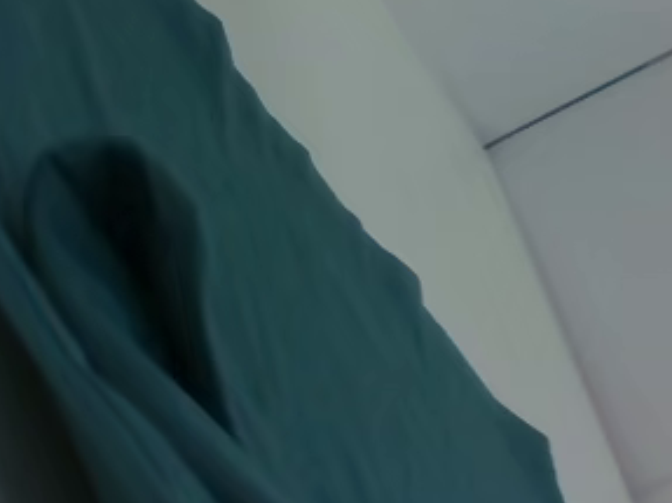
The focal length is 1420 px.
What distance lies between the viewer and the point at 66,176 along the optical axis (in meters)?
0.34

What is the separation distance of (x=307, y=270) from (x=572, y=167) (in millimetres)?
824

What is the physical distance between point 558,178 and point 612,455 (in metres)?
0.29

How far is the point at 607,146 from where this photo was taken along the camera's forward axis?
1320 mm

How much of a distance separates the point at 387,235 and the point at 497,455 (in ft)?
0.39

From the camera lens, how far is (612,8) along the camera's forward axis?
4.224 ft

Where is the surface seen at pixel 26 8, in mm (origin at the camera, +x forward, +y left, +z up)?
(381, 84, 67)

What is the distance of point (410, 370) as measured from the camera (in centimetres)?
61.6

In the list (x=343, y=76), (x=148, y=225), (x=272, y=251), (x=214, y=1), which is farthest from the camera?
(x=343, y=76)

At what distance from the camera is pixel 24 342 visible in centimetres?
29.0

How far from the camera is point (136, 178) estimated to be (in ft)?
1.19

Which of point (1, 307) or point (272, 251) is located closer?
point (1, 307)

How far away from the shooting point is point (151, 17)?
0.50 metres

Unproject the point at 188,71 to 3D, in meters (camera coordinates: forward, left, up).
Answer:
(0.509, 0.053, 0.065)

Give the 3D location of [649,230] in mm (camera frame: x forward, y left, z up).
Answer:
(1251, -261, 19)

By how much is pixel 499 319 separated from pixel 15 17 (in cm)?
61.0

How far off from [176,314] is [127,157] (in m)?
0.04

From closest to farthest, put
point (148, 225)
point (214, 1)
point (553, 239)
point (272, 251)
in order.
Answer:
point (148, 225)
point (272, 251)
point (214, 1)
point (553, 239)

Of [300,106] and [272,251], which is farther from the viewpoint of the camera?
[300,106]

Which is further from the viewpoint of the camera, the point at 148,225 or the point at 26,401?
the point at 148,225

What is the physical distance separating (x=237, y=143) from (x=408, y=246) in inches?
10.05

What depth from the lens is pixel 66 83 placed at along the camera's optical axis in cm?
38.2

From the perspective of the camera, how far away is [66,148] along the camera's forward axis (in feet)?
1.12
